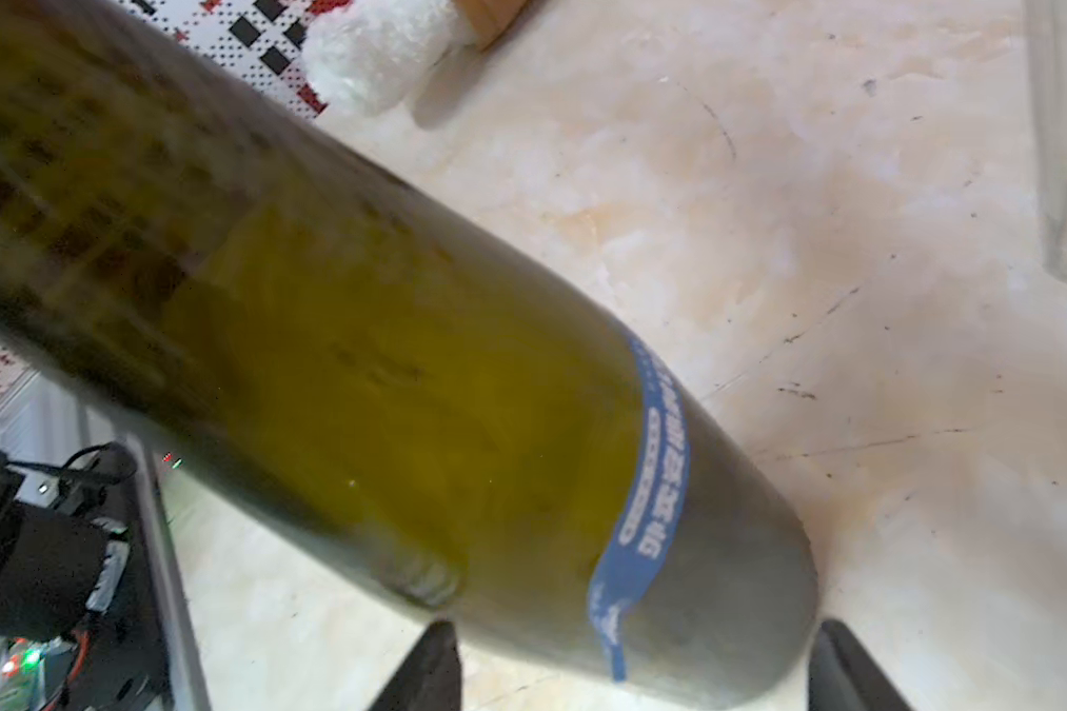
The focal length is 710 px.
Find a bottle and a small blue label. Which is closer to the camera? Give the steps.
Bottle: at (415, 400), depth ≈ 11.2 cm
Small blue label: at (632, 558), depth ≈ 14.6 cm
Comparison: 11.2 < 14.6
Closer to the camera: bottle
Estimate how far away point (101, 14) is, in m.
0.090
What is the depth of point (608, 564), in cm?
14.3
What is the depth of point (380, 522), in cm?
11.4
